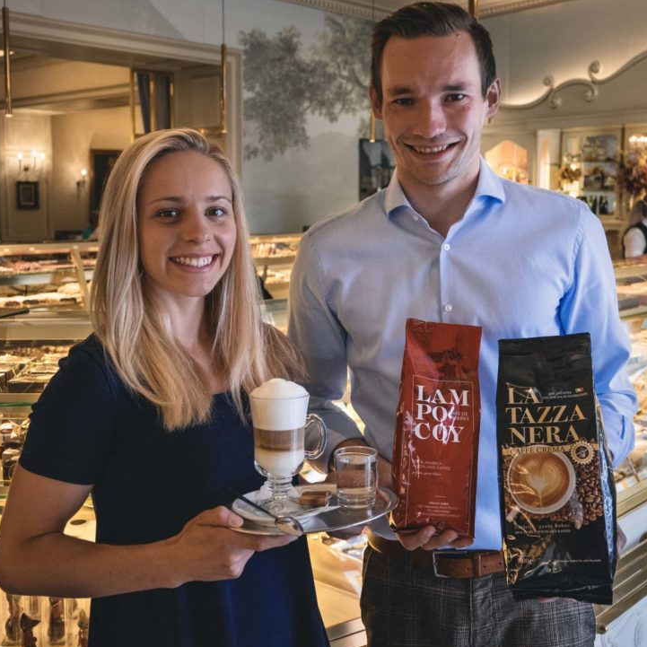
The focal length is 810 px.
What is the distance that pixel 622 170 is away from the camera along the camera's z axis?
8.89 metres

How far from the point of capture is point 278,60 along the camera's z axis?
30.6 ft

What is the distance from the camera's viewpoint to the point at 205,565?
43.7 inches

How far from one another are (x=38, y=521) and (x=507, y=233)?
94cm

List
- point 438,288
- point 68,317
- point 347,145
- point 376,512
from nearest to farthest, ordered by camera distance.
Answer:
point 376,512, point 438,288, point 68,317, point 347,145

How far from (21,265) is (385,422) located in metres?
4.37

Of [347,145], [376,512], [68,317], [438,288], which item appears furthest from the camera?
[347,145]

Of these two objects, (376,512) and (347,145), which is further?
(347,145)

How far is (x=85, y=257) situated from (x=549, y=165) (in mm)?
6113

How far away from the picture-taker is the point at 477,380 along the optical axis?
4.38ft

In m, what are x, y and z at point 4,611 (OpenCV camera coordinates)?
(-0.76, 0.68, 1.98)

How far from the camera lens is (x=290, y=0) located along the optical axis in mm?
9284

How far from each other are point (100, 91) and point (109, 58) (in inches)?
142

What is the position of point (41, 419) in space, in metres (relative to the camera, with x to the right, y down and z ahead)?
(-0.41, 0.14, 1.20)

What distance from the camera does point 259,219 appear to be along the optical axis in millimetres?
9537

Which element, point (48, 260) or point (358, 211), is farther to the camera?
point (48, 260)

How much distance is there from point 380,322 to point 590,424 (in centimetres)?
43

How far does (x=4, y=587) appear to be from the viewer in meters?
1.20

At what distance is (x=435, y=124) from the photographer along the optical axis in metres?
1.40

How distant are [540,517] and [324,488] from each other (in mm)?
355

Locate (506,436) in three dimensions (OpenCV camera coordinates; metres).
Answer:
(0.30, 0.19, 1.33)

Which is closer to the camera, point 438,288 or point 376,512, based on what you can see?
point 376,512

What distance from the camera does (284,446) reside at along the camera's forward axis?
1.20 m
